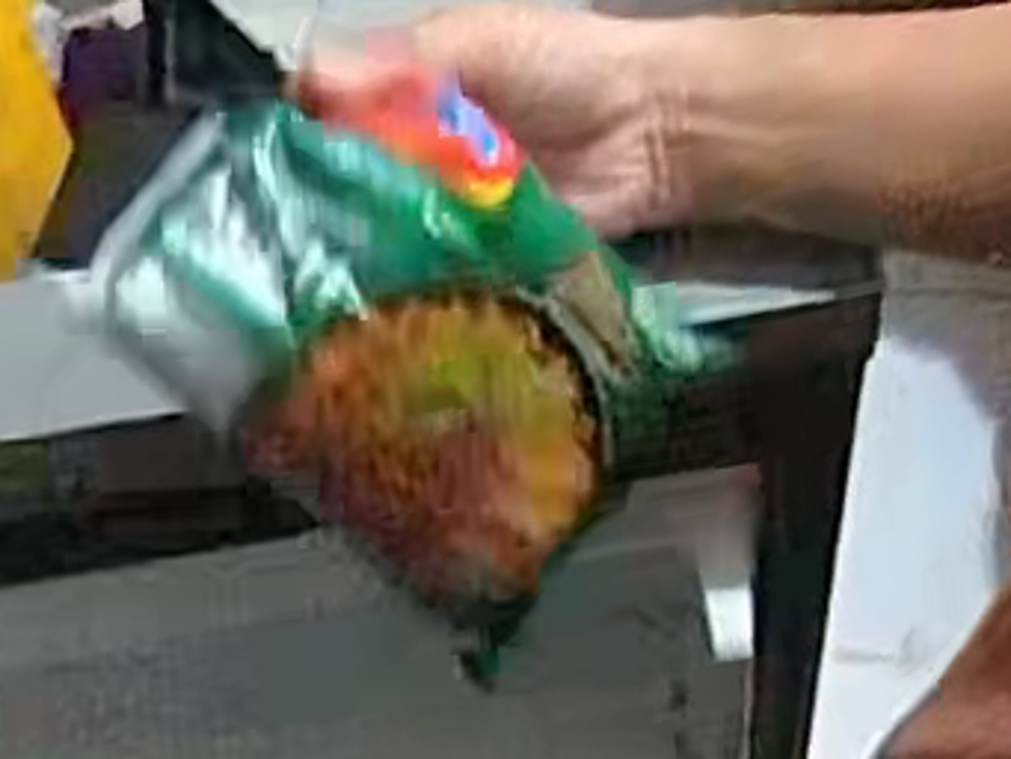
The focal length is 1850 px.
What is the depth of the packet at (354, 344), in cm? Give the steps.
Endpoints: (186, 131), (600, 512)
Physical span ≈ 12.5 cm
Span in pixels = sqrt((600 - 186)^2 + (512 - 131)^2) = 563 px
Depth = focal length * physical span / span in pixels = 1850 * 12.5 / 563 = 41.1 cm
